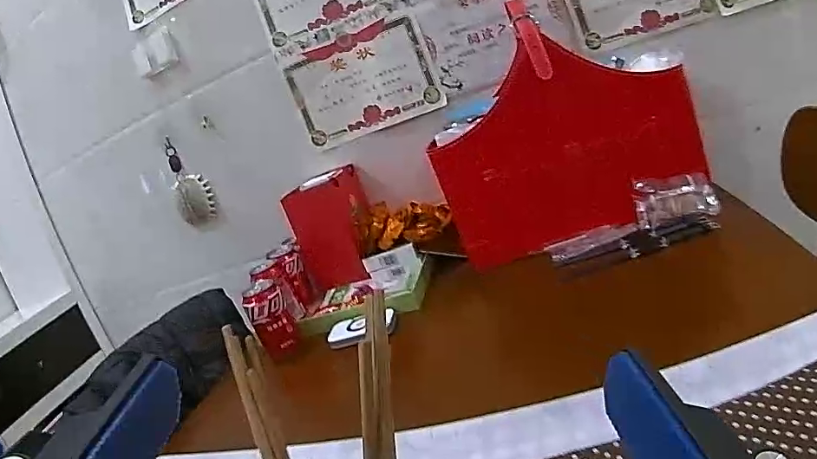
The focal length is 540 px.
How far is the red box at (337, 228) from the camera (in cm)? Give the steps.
Real span ~ 11.7 cm
Opposite edges: (298, 243), (360, 220)
Apparent span = sqrt((360 - 298)**2 + (243 - 220)**2) = 66 px
Depth = focal length * real span / apparent span = 540 * 11.7 / 66 = 95.7 cm
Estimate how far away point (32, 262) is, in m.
1.28
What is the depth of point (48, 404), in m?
1.06
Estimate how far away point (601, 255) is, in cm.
68.8
